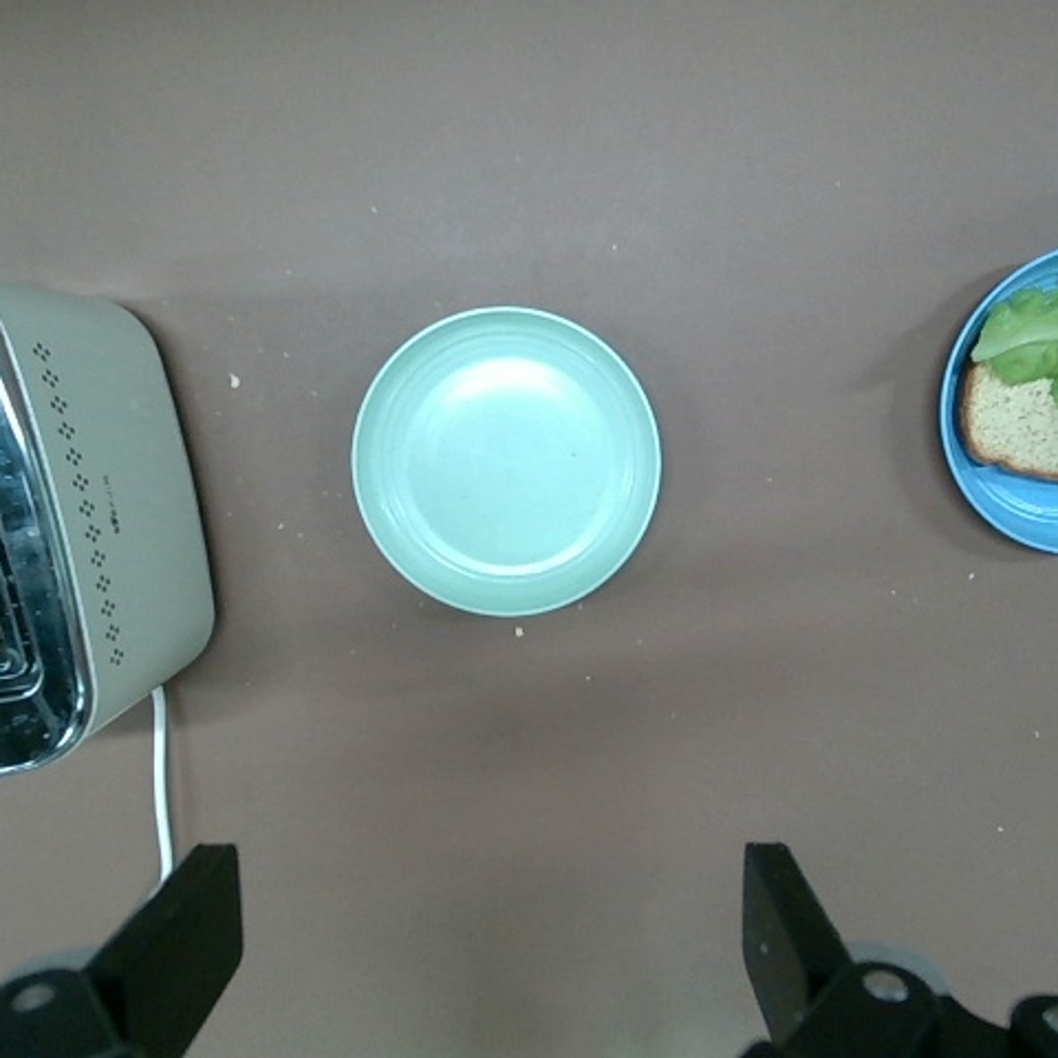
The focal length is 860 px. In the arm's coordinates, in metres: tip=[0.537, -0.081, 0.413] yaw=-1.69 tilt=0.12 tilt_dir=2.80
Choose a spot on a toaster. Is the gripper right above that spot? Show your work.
Toaster: at (9, 428)
Spot straight below the gripper: (548, 508)
Gap right in the image ≈ -0.241 m
Gap up in the image ≈ 0.072 m
Image right, in the arm's axes = (cos(yaw), sin(yaw)) = (cos(-1.69), sin(-1.69)) = (-0.119, -0.993)
Image up, in the arm's axes = (-sin(yaw), cos(yaw)) = (0.993, -0.119)
Move = gap right × image right + gap up × image up = -0.241 × (-0.119, -0.993) + 0.072 × (0.993, -0.119) = (0.100, 0.231) m
Goal = tip + move = (0.537, -0.081) + (0.100, 0.231) = (0.637, 0.150) m
Distance to move = √(0.100² + 0.231²) = 0.252 m
Lined up (within 0.02 m)? 0.252 ≥ 0.02, so no
